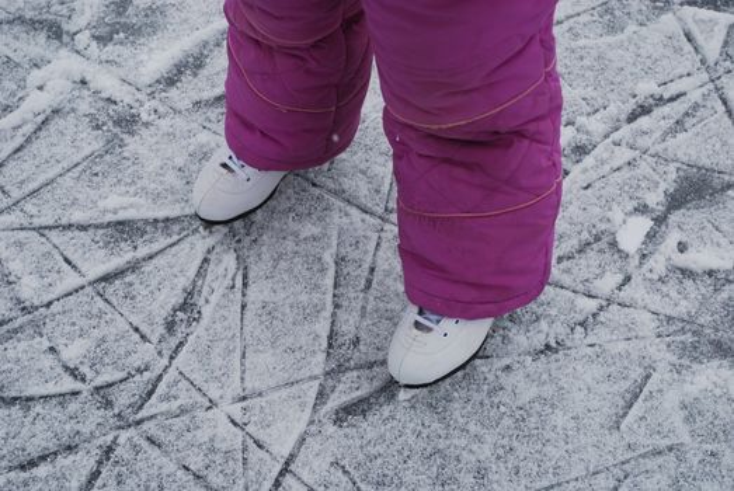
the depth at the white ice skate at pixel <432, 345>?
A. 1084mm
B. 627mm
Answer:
A. 1084mm
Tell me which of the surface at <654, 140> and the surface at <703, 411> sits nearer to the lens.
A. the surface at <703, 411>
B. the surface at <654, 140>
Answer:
A. the surface at <703, 411>
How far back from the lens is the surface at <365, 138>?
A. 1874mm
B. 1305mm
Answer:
B. 1305mm
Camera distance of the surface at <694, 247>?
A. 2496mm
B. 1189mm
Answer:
B. 1189mm
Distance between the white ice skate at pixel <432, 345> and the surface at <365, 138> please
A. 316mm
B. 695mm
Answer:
A. 316mm
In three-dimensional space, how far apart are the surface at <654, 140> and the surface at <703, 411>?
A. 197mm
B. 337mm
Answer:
B. 337mm
